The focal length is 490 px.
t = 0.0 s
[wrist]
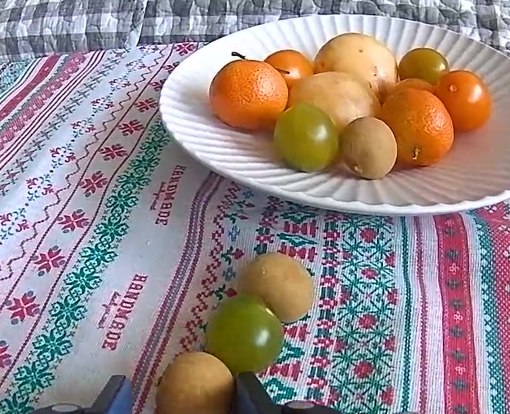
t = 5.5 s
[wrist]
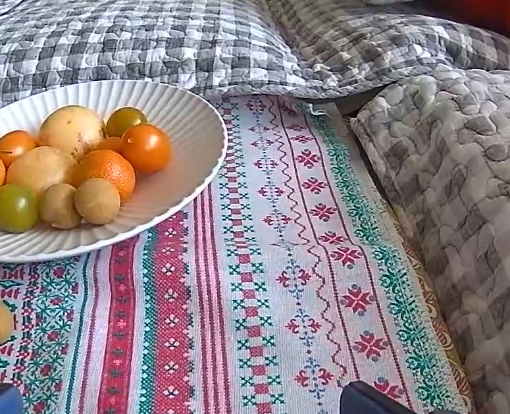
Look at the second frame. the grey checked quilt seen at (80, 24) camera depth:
457 mm
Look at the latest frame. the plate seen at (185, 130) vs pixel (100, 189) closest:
pixel (100, 189)
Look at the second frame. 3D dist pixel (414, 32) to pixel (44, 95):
323 mm
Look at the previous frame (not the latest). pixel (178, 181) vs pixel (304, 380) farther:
pixel (178, 181)
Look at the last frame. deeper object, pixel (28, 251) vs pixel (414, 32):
pixel (414, 32)
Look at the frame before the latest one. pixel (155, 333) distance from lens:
185 mm
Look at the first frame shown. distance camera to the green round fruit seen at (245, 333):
160 mm
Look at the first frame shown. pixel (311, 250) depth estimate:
205 mm
